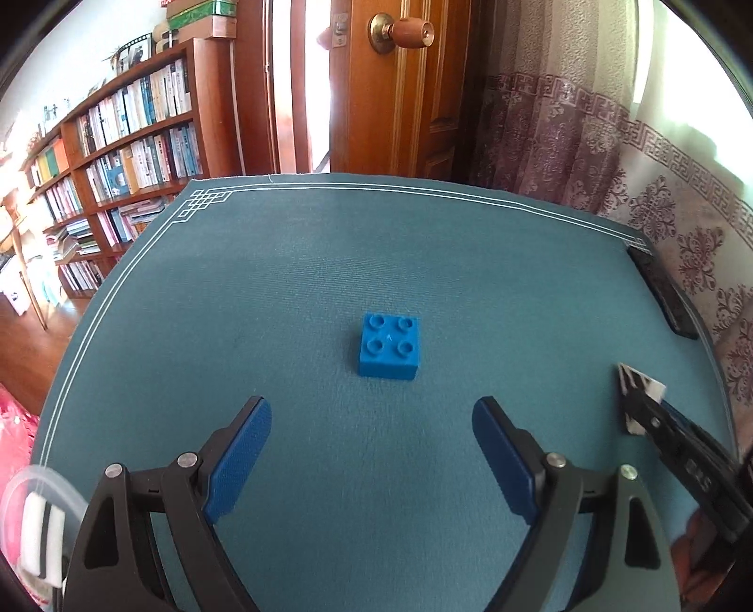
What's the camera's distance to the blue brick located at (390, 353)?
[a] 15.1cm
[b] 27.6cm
a
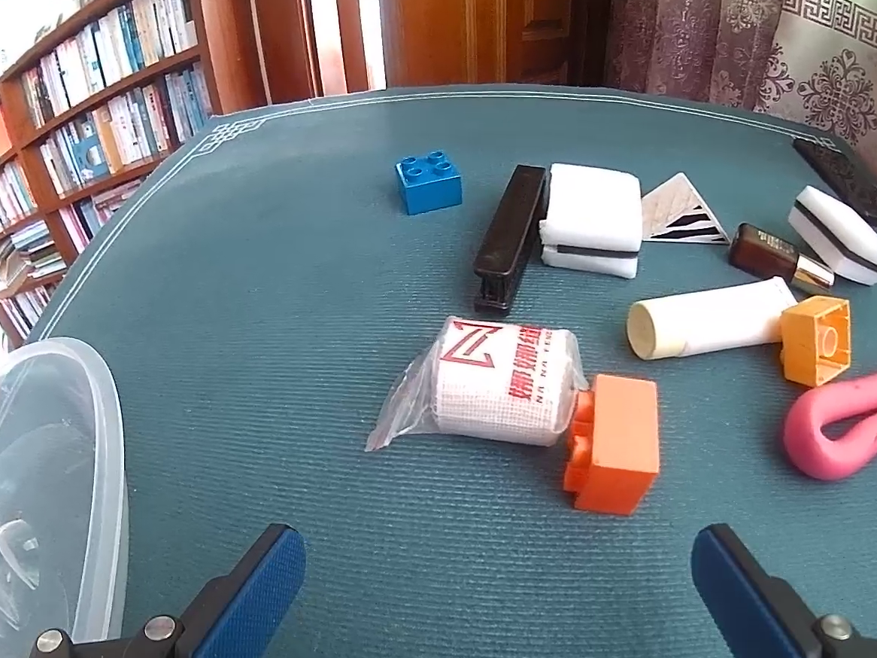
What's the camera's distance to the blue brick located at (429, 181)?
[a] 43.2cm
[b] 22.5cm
b
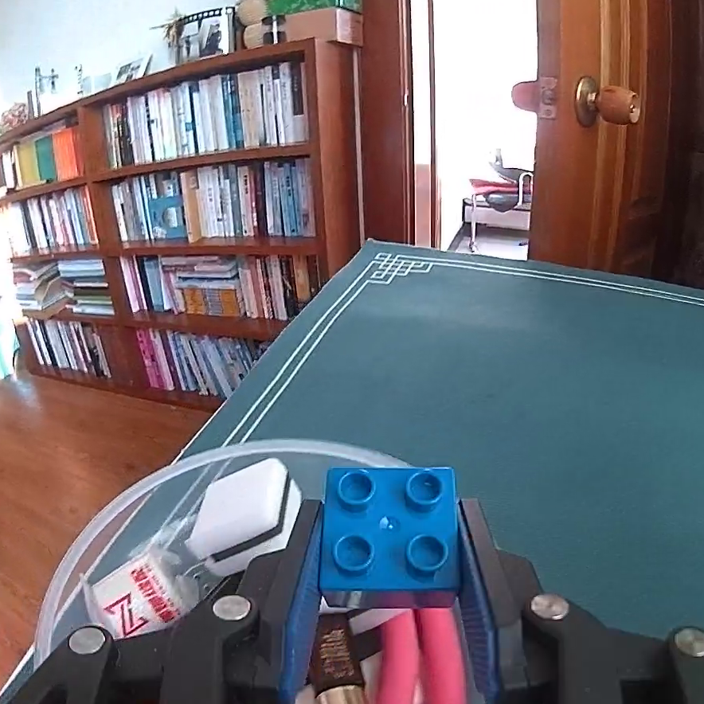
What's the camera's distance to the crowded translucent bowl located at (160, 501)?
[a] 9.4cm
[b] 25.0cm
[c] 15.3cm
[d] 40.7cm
b
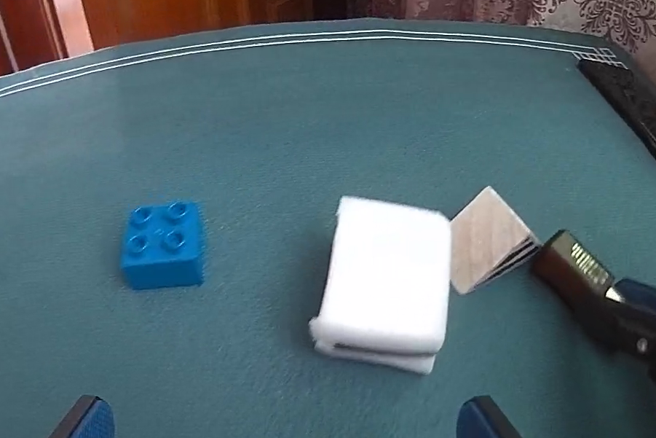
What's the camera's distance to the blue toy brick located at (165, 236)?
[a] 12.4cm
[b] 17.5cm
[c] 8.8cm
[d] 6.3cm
b
